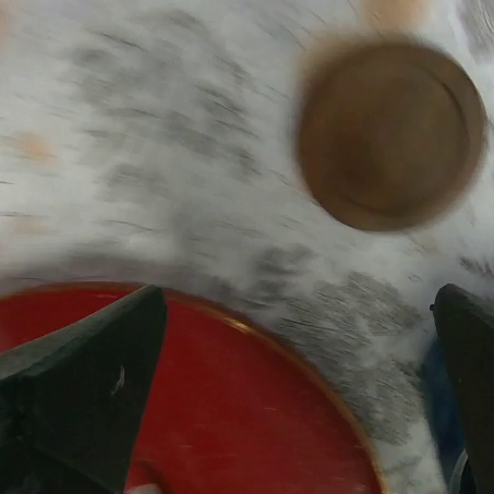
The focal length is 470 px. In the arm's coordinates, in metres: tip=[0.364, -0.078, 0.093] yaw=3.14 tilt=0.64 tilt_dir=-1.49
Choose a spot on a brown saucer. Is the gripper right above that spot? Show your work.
Brown saucer: pixel (392, 123)
Where the gripper would land: (313, 230)
Offset right in the picture ≈ 0.037 m
Offset up in the picture ≈ 0.053 m
Picture right, in the arm's axes = (cos(yaw), sin(yaw)) = (cos(3.14), sin(3.14)) = (-1.000, 0.002)
Picture up, in the arm's axes = (-sin(yaw), cos(yaw)) = (-0.002, -1.000)
Move = offset right * picture right + offset up * picture up = 0.037 * (-1.000, 0.002) + 0.053 * (-0.002, -1.000) = (-0.037, -0.053) m
Goal = tip + move = (0.364, -0.078) + (-0.037, -0.053) = (0.327, -0.131) m
Distance to move = sqrt((-0.037)^2 + (-0.053)^2) = 0.065 m
Lined up (within 0.02 m)? 0.065 >= 0.02, so no
